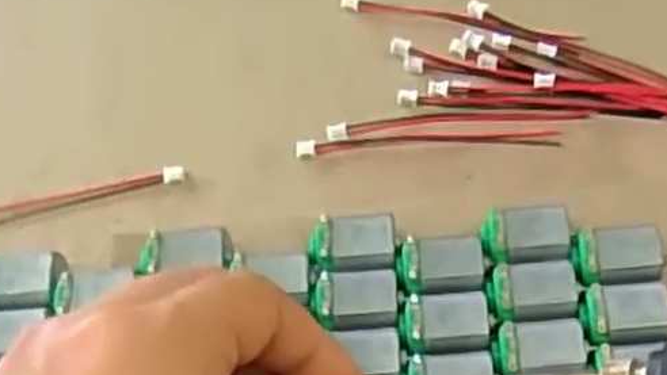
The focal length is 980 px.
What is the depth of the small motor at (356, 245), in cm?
31.2
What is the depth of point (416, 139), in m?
0.333
